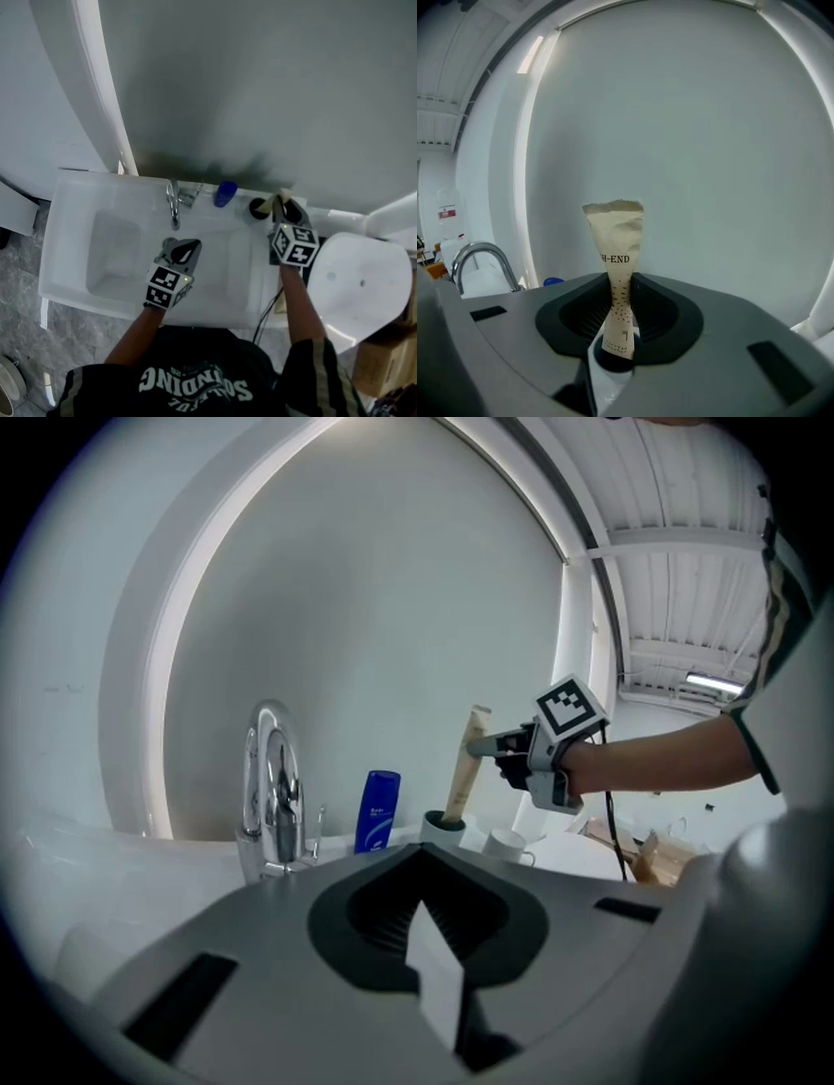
(1) Let me know the depth of the blue bottle at (379,812). Measure in cm.
Solution: 26.6 centimetres
(2) Let me know the depth of the cup at (442,833). Measure in cm.
Solution: 31.1 centimetres
(3) Let me know the depth of the spot at (239,691). Measure in cm.
Solution: 27.7 centimetres
(4) Let me know the depth of the spot at (381,603). Measure in cm.
Solution: 38.2 centimetres
(5) Let me know the depth of the white mug at (511,843). Measure in cm.
Solution: 36.3 centimetres
